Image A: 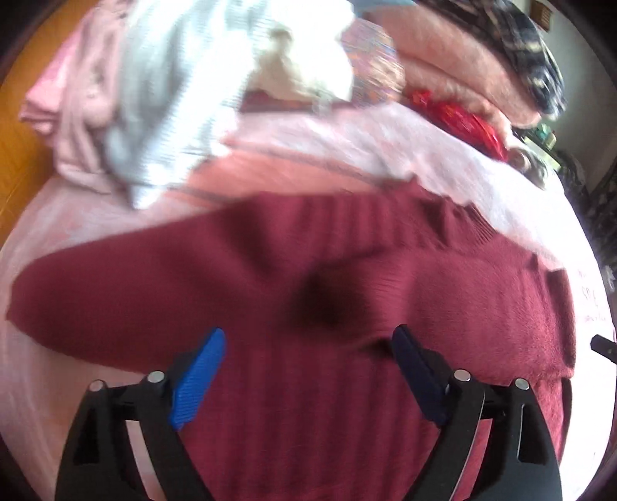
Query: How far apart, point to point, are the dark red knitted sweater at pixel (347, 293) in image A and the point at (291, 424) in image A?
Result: 102 millimeters
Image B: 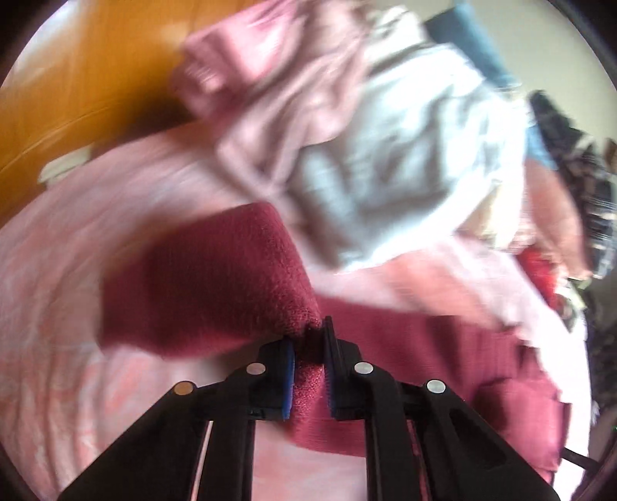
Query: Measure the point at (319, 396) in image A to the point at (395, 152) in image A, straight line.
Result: 350 millimeters
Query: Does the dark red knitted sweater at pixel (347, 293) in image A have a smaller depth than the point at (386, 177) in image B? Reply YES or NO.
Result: YES
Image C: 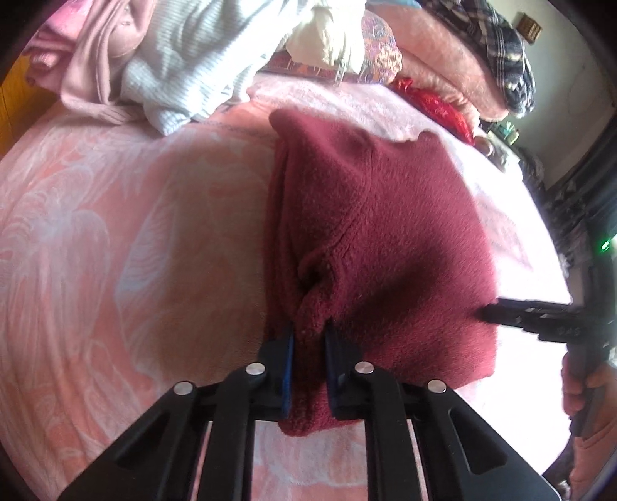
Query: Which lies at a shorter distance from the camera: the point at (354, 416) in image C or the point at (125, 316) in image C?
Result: the point at (354, 416) in image C
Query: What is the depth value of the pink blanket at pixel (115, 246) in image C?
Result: 147 millimeters
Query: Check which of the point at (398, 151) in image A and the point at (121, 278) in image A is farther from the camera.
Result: the point at (398, 151) in image A
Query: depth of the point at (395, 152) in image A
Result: 330 millimeters
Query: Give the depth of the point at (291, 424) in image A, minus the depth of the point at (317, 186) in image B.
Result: -143 millimeters
